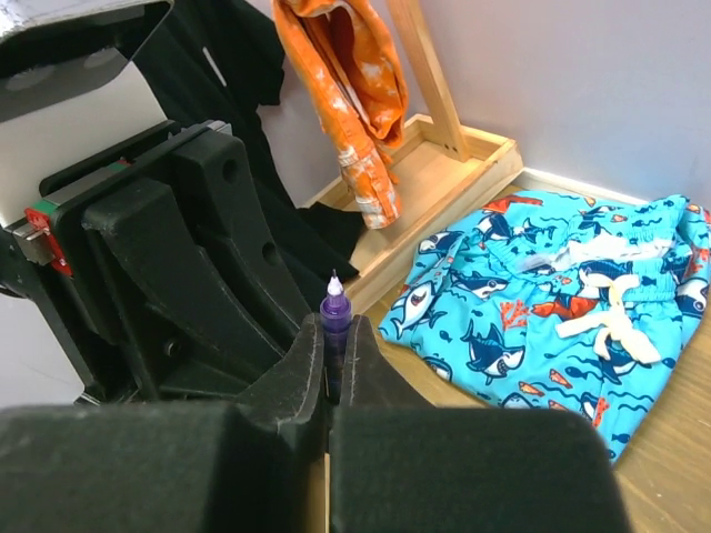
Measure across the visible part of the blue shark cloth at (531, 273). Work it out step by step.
Actual size ≈ 29.1 cm
Edges: (443, 230), (683, 347)
Size in the image = √((683 - 443)² + (347 - 230)²) = 267 px
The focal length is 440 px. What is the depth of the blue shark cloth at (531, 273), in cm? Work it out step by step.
Depth = focal length · actual size / size in the image = 440 · 29.1 / 267 = 48.0 cm
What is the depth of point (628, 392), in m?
0.37
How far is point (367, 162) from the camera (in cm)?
50.6
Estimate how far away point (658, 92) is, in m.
0.42
